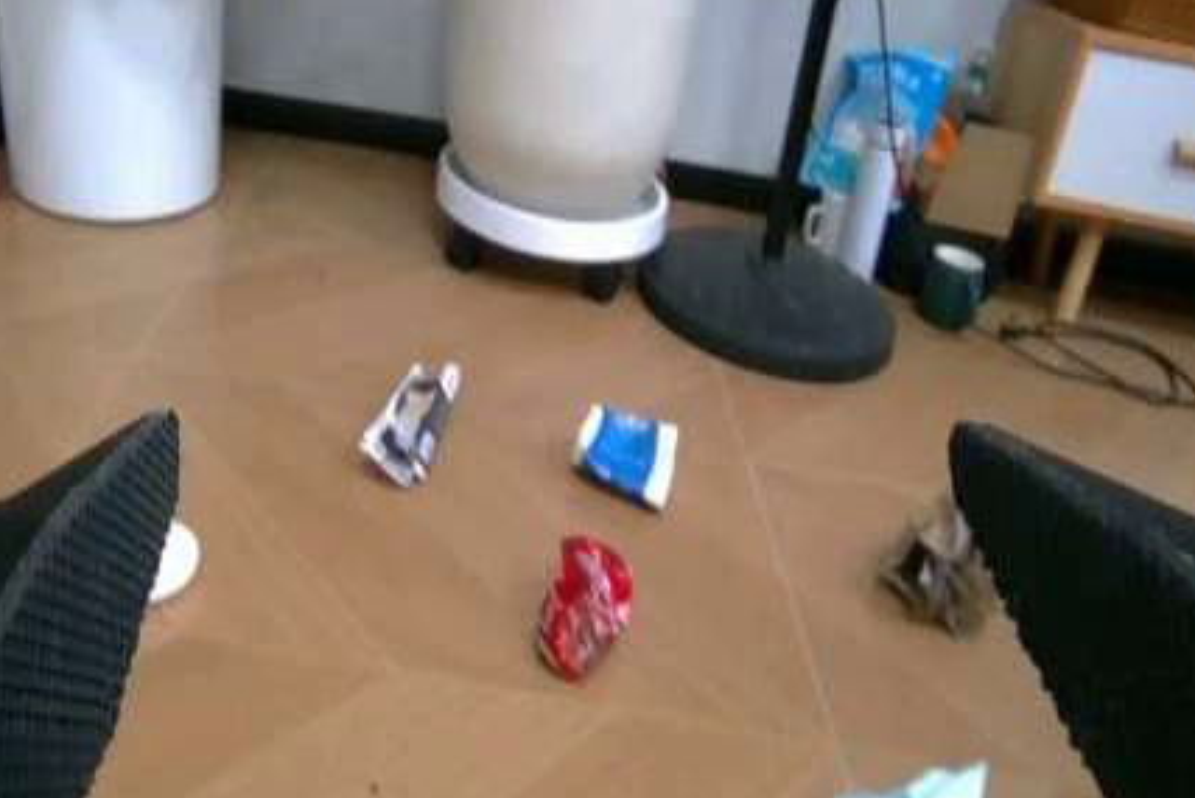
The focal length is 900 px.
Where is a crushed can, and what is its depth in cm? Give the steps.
Location: (586, 606)
Endpoints: (546, 598), (629, 624)
Span in pixels = sqrt((629 - 546)**2 + (624 - 598)**2) = 87 px
True span ~ 8.2 cm
Depth = focal length * true span / span in pixels = 900 * 8.2 / 87 = 84.8 cm
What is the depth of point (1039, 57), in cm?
156.9
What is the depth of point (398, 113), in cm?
187.2
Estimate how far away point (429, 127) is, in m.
1.873
